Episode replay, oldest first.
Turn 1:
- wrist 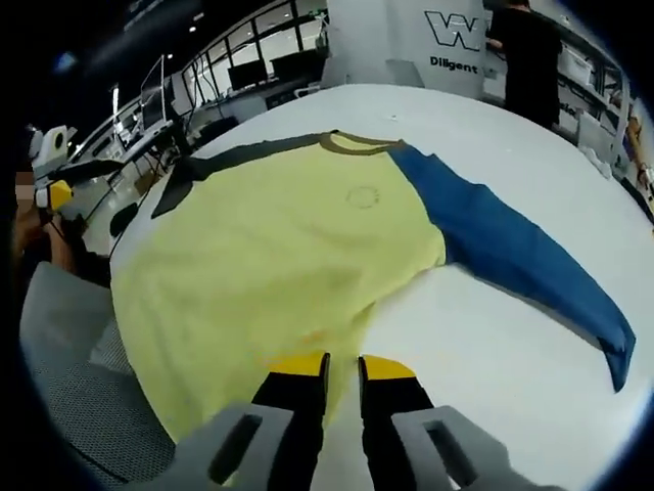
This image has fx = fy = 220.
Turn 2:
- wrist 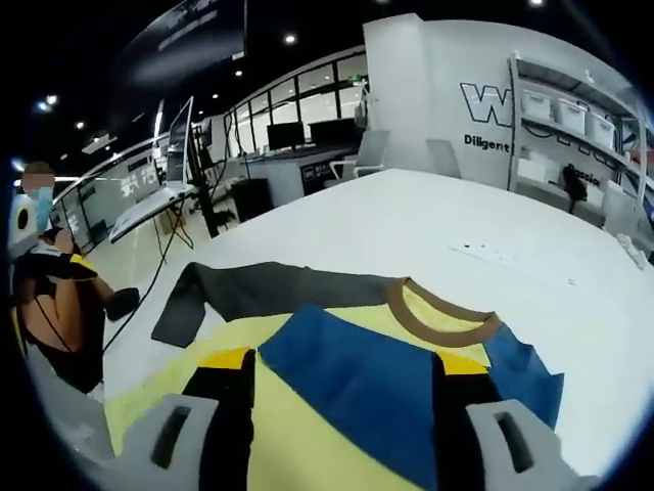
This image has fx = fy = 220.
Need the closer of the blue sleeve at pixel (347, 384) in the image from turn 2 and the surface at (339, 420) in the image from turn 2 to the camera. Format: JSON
{"answer": "surface at (339, 420) in the image from turn 2"}
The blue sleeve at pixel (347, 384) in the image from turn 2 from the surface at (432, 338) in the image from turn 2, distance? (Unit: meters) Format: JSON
{"answer_m": 0.095}
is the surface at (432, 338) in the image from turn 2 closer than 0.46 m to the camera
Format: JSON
{"answer": true}
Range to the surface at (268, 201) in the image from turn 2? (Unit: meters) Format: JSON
{"answer_m": 2.315}
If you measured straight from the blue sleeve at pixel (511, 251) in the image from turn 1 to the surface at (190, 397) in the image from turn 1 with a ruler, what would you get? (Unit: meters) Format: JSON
{"answer_m": 0.281}
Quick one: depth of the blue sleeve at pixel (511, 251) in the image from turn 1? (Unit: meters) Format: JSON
{"answer_m": 0.142}
